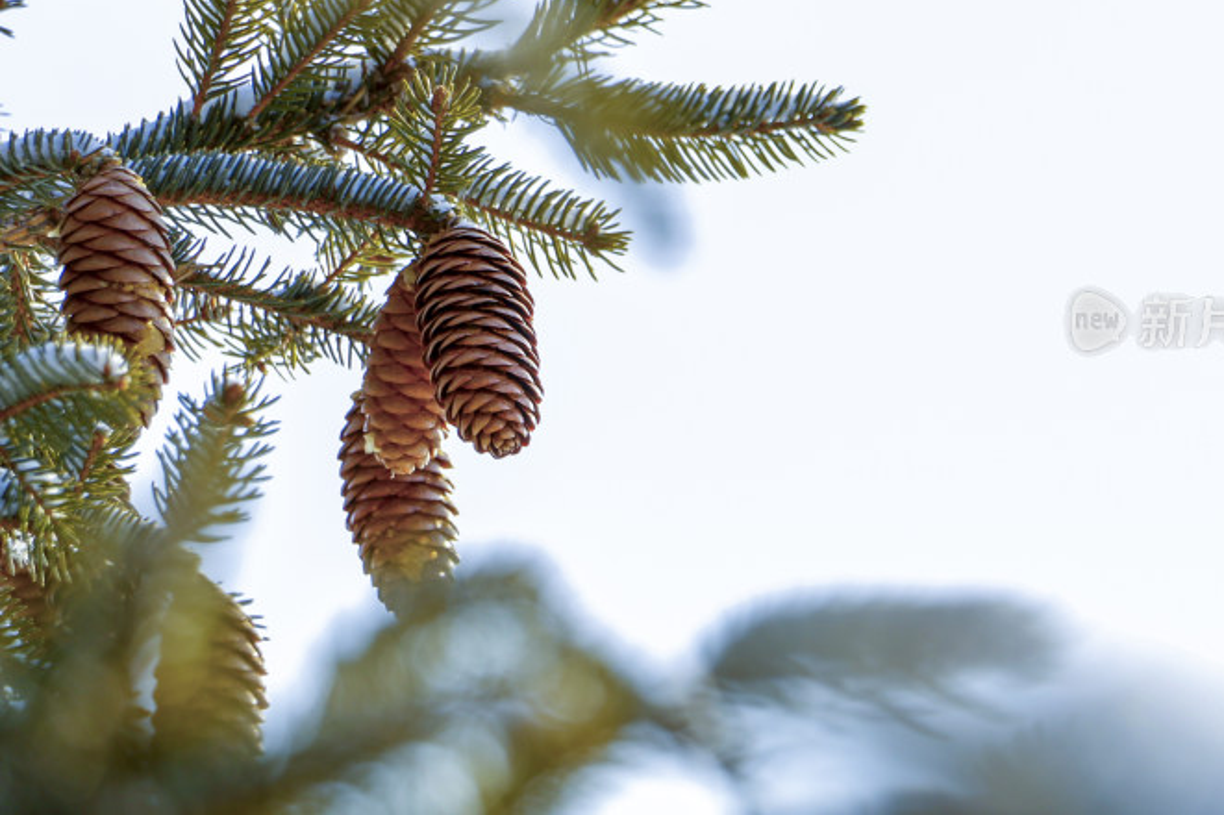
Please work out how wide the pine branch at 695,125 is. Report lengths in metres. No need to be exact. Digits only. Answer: 0.04
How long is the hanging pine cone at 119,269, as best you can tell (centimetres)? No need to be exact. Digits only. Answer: 8
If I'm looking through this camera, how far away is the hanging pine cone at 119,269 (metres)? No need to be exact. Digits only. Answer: 0.69
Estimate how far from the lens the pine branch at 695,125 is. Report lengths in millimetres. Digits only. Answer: 795
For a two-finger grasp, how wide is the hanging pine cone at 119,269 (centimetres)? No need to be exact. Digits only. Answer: 4
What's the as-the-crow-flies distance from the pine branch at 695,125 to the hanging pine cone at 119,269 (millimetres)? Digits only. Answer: 225
